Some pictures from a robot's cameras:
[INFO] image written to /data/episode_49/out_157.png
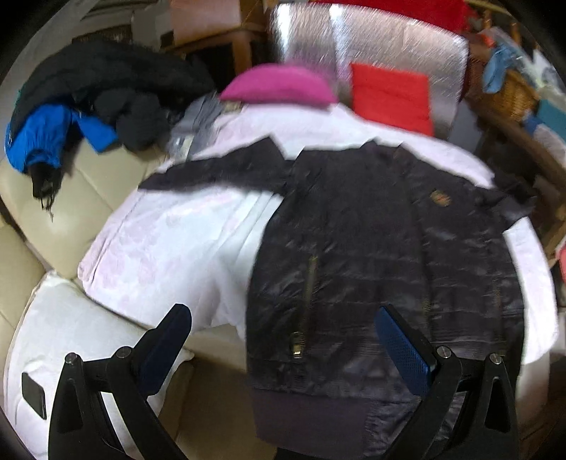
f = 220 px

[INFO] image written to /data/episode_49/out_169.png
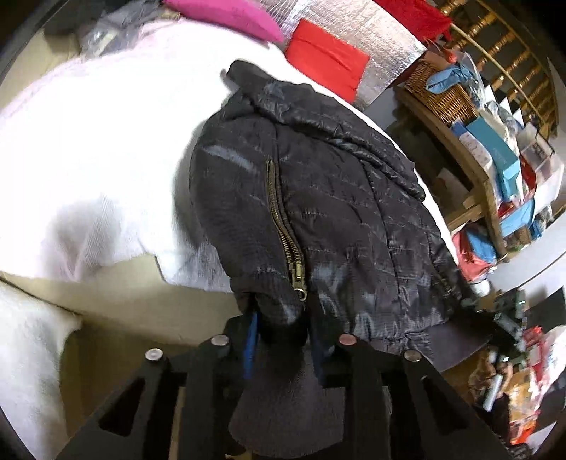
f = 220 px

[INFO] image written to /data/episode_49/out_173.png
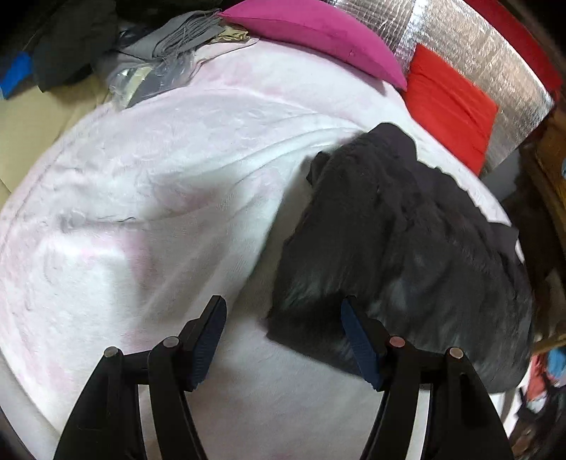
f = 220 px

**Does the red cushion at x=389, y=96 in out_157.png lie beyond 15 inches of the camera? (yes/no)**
Yes.

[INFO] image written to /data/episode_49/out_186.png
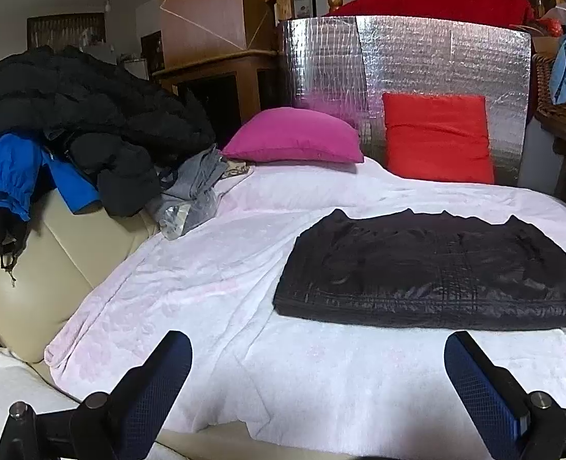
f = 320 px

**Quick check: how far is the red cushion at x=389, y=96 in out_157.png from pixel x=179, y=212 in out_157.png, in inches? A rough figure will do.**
I get 37 inches.

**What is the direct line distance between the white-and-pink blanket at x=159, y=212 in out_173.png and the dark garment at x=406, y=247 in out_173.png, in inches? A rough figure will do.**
approx 8 inches

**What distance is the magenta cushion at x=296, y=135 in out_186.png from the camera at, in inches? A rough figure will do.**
I'd estimate 33 inches.

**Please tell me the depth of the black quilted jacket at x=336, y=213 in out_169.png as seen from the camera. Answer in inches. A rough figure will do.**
About 8 inches from the camera.

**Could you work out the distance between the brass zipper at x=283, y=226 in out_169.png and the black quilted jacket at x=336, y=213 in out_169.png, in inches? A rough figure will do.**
Roughly 3 inches.

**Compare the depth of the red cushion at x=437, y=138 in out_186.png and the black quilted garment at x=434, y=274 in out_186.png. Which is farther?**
That's the red cushion.

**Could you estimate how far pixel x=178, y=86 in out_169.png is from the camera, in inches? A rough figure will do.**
Estimated at 9 inches.

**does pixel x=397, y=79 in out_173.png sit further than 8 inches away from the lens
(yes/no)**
Yes.

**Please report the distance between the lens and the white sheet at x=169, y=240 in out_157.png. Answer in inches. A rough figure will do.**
It's roughly 14 inches from the lens.

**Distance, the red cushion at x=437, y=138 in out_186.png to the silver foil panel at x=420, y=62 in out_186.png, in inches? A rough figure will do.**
Approximately 12 inches.

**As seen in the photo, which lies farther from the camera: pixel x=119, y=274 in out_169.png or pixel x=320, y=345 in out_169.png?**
Pixel x=119, y=274 in out_169.png.

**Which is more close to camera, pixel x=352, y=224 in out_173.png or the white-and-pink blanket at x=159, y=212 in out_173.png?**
Pixel x=352, y=224 in out_173.png is nearer the lens.

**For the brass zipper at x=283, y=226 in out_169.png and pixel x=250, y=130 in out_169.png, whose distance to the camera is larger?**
I think pixel x=250, y=130 in out_169.png.

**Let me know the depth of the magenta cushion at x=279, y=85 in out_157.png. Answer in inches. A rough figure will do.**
Its depth is about 23 inches.

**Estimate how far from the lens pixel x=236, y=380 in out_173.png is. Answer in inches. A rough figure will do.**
Pixel x=236, y=380 in out_173.png sits about 5 inches away.

